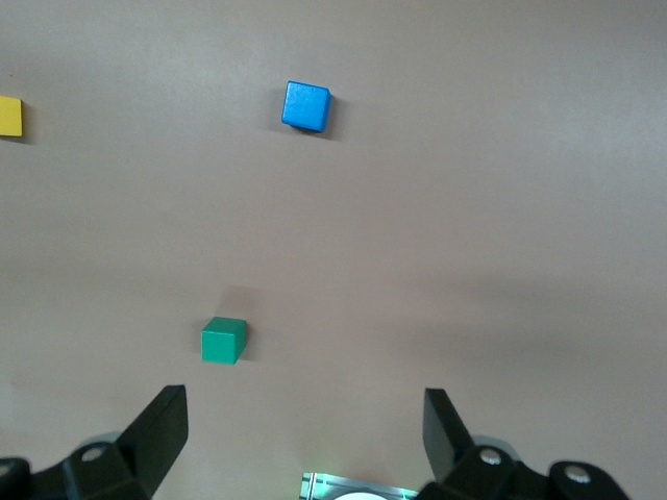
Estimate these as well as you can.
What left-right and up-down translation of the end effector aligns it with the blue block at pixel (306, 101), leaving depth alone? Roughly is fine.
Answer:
21 mm to the left; 201 mm up.
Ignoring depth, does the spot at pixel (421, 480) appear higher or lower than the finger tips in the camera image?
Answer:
Lower.
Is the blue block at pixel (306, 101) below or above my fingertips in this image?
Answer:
Above.
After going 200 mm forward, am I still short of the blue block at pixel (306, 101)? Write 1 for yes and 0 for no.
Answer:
1
